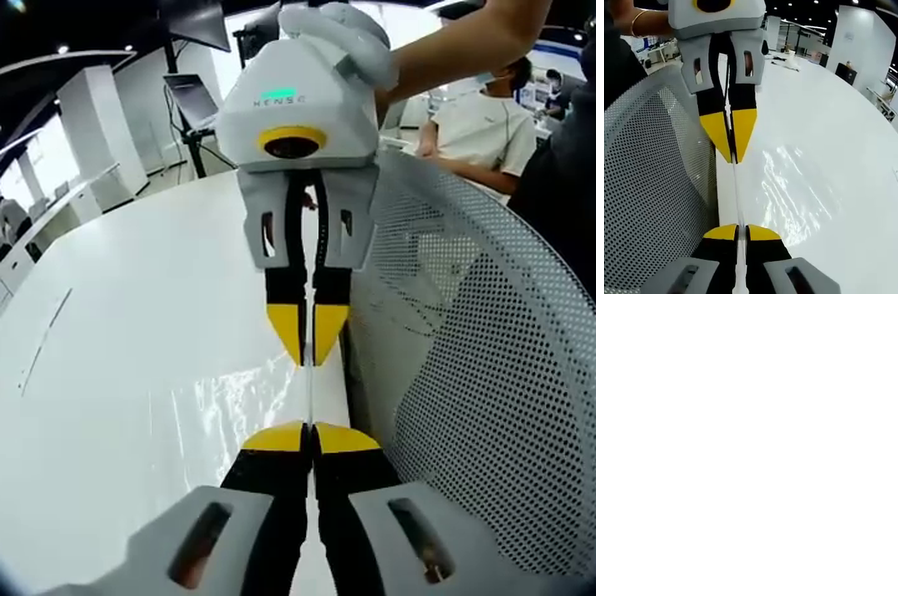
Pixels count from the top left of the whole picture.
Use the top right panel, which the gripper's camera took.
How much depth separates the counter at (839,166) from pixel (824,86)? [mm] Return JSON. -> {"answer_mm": 399}
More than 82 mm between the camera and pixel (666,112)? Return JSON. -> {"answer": true}
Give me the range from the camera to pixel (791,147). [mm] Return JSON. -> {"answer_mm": 283}
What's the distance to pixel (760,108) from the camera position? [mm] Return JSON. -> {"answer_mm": 367}
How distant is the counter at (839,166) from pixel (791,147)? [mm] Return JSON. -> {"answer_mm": 124}
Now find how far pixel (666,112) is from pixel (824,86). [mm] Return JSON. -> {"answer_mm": 792}
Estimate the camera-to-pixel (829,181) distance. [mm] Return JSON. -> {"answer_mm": 236}
